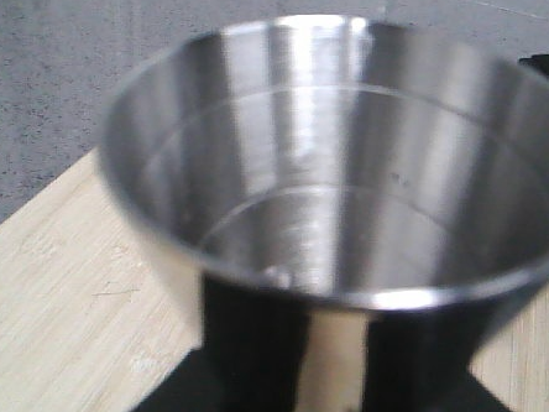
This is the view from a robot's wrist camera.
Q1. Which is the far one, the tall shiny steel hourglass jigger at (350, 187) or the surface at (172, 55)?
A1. tall shiny steel hourglass jigger at (350, 187)

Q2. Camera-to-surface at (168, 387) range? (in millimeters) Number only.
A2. 76

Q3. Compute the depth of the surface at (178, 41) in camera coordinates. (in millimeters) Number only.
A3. 544

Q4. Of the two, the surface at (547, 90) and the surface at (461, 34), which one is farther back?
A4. surface at (461, 34)

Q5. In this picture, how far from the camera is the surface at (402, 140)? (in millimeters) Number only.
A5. 109

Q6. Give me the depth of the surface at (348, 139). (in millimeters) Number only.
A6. 114

